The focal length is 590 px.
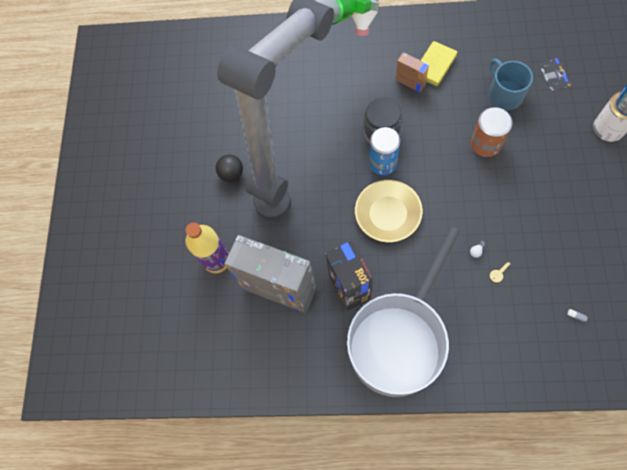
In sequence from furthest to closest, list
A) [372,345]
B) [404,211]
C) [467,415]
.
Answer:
[467,415], [404,211], [372,345]

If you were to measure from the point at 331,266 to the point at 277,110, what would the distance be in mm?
512

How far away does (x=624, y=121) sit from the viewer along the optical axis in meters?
1.318

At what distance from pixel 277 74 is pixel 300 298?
2.151 feet

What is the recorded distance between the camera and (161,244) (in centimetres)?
140.7

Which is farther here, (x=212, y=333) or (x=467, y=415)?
(x=467, y=415)

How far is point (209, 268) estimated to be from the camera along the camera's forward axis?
133.7 centimetres

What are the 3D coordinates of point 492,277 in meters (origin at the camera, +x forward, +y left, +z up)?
(1.317, -0.402, -0.096)

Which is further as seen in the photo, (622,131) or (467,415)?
(467,415)

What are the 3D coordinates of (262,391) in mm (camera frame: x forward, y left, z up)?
(1275, 110, -340)

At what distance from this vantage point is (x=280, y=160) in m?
1.458

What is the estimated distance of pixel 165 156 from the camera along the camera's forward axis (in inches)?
58.51

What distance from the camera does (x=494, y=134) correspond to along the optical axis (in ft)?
4.328

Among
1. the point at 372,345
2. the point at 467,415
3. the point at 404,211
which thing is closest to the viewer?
the point at 372,345

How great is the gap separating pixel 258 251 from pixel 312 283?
0.165 m

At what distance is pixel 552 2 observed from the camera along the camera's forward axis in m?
1.555

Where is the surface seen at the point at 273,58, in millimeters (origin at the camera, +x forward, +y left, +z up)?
(1000, 69, 301)

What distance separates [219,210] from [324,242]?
10.56 inches

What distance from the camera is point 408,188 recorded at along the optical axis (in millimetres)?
1384

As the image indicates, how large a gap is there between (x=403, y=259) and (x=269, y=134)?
0.446 m

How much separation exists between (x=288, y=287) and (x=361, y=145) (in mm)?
487

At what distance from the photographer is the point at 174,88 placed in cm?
155.3
